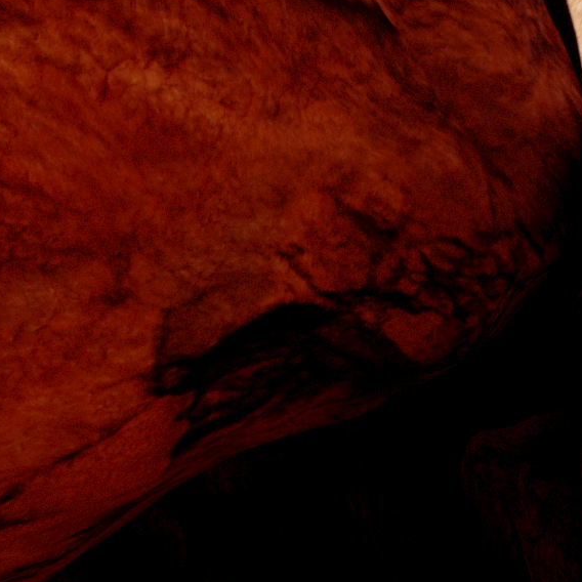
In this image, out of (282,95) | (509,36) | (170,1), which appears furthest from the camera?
(509,36)

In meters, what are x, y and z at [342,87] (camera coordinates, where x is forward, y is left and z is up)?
(2.19, -0.36, 1.39)

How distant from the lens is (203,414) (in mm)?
2970

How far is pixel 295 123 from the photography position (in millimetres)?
1978

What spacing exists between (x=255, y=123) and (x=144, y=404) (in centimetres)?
208

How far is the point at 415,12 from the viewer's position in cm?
300

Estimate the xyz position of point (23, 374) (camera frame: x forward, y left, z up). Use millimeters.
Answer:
(1803, 1418, -440)

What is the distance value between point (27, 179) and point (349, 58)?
81.6 inches

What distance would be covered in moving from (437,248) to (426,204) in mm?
503

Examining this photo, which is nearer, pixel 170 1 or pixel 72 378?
pixel 170 1

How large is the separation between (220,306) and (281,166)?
3.44ft

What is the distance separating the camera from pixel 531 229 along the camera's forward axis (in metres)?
3.59

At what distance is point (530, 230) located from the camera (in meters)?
3.58

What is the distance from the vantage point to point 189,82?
1.53 meters

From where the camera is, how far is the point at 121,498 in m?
3.24

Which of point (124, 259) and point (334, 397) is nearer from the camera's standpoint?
point (124, 259)

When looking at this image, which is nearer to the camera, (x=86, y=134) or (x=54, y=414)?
(x=86, y=134)

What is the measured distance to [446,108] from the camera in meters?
3.07

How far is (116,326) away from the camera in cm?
198

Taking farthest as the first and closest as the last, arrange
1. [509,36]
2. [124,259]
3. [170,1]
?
[509,36] → [124,259] → [170,1]

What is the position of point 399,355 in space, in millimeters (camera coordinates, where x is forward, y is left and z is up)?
(3701, -1232, -722)

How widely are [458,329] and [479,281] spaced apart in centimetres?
65

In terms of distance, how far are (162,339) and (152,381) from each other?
379mm
